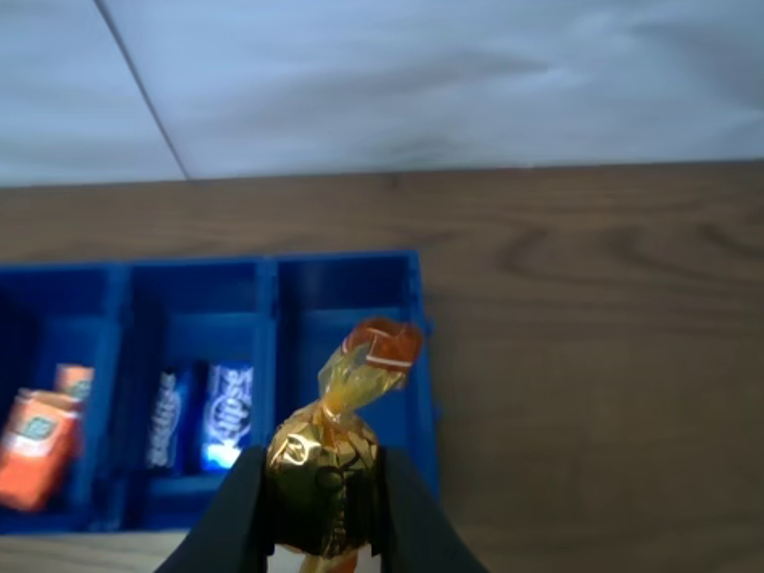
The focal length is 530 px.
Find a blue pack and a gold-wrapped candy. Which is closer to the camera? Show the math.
Blue pack: at (228, 405), depth ≈ 35.7 cm
Gold-wrapped candy: at (320, 465), depth ≈ 8.2 cm
Compare the depths: 8.2 < 35.7
Closer: gold-wrapped candy
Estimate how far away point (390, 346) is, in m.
0.087
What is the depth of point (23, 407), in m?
0.346
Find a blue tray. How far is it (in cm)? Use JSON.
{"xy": [126, 317], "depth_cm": 33.9}
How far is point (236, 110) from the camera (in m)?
0.388
